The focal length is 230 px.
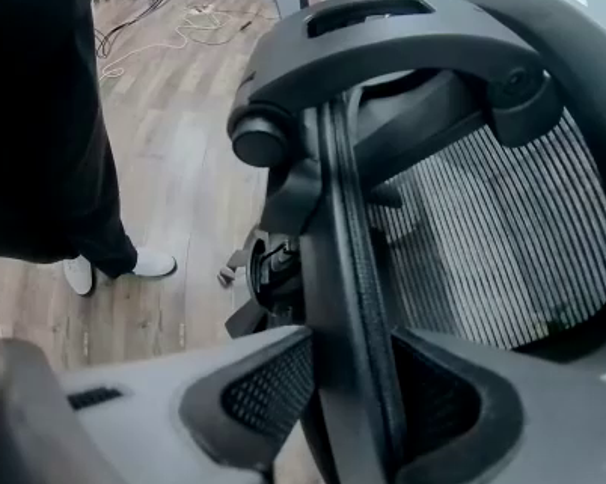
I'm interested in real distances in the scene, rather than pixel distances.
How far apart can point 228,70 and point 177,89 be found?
462 millimetres

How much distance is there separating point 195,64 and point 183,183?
3.440 ft

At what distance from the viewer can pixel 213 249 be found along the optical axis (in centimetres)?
106.3

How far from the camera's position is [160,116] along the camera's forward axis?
115.5 centimetres

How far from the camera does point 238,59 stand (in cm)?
156.1

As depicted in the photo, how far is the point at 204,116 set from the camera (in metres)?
1.268

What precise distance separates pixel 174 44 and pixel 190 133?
999mm

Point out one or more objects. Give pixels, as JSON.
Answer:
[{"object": "mesh", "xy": [516, 226]}]

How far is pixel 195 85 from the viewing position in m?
1.317

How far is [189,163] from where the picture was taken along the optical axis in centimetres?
114.2

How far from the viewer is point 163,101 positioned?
3.900 feet

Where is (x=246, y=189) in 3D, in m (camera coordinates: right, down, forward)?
(-0.309, -0.278, 1.222)

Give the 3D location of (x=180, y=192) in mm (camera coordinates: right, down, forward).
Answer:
(-608, -229, 1081)

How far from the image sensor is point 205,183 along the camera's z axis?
1.146 meters
